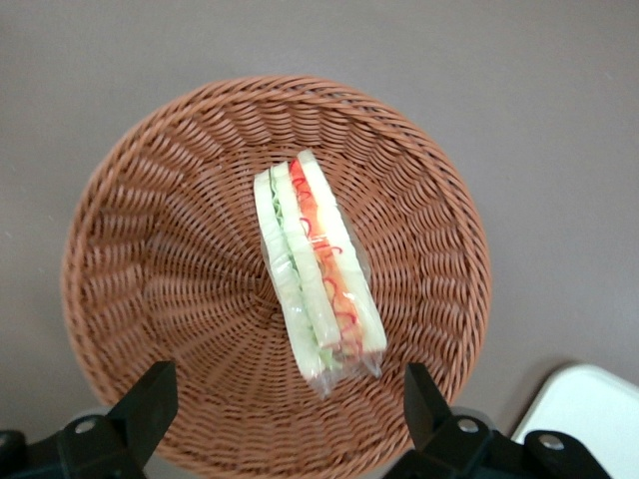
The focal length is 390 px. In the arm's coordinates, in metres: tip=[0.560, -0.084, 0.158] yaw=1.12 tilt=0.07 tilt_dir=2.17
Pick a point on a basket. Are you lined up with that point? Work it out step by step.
Basket: pixel (165, 276)
Where the gripper would land: (295, 342)
Gap right in the image ≈ -0.104 m
Gap up in the image ≈ 0.013 m
Image right, in the arm's axes = (cos(yaw), sin(yaw)) = (cos(1.12), sin(1.12)) = (0.436, 0.900)
Image up, in the arm's axes = (-sin(yaw), cos(yaw)) = (-0.900, 0.436)
Move = gap right · image right + gap up · image up = -0.104 · (0.436, 0.900) + 0.013 · (-0.900, 0.436) = (-0.057, -0.088) m
Goal = tip + move = (0.560, -0.084) + (-0.057, -0.088) = (0.503, -0.172) m
Length of the move = √((-0.057)² + (-0.088)²) = 0.105 m
Lined up (within 0.02 m)? 0.105 ≥ 0.02, so no
